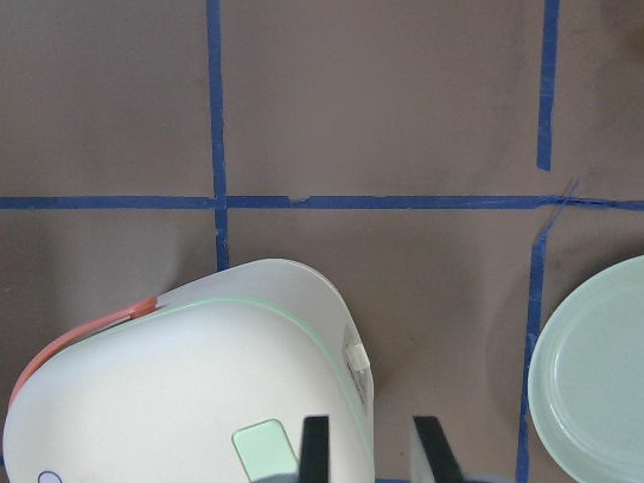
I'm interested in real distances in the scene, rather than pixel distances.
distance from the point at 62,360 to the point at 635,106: 401 mm
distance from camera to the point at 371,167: 415 mm
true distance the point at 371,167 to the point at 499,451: 252 mm
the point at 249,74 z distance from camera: 414 mm
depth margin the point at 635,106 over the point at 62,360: 95 mm
